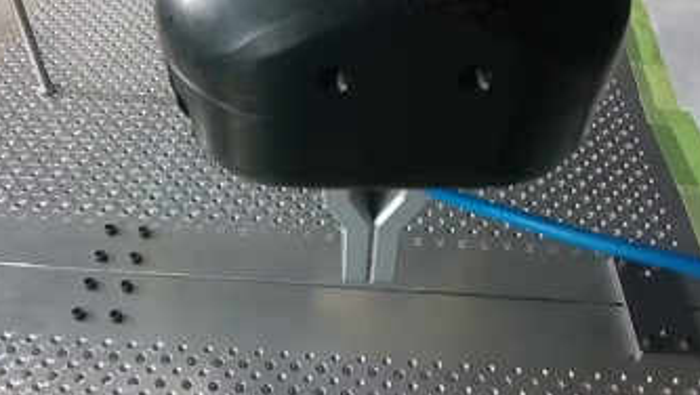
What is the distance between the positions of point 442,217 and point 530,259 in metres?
0.09

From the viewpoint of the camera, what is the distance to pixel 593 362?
1.646 feet

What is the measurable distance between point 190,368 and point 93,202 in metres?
0.21

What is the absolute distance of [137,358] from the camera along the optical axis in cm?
48.2

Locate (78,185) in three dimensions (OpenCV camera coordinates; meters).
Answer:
(-0.259, -0.011, 0.603)

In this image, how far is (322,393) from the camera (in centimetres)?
47.2

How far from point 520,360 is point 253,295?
22.0 centimetres

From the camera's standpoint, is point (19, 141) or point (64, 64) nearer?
point (19, 141)

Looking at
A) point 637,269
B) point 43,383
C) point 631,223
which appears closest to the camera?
point 43,383

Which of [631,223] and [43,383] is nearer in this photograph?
[43,383]

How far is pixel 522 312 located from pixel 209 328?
257 mm

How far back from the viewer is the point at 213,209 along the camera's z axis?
59.2cm

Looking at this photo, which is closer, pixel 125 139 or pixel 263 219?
pixel 263 219

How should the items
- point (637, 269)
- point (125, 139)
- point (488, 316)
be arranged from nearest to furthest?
point (488, 316), point (637, 269), point (125, 139)

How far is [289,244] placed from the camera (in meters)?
0.57

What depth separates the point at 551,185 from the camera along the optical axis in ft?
2.08

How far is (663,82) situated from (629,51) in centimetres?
6.6

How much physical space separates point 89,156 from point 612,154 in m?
0.53

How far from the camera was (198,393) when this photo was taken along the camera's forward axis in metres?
0.46

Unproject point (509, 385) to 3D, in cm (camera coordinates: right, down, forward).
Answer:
(12.1, 14.3, 48.3)

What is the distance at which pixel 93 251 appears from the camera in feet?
1.80

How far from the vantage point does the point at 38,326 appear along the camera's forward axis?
494 millimetres

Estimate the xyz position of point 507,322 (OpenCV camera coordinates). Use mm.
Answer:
(128, 102, 522)
